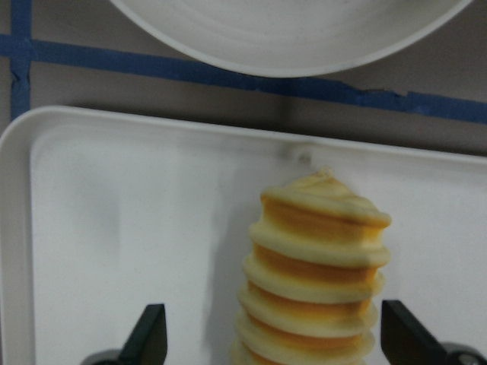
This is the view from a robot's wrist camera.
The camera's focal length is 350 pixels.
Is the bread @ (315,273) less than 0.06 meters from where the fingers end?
Yes

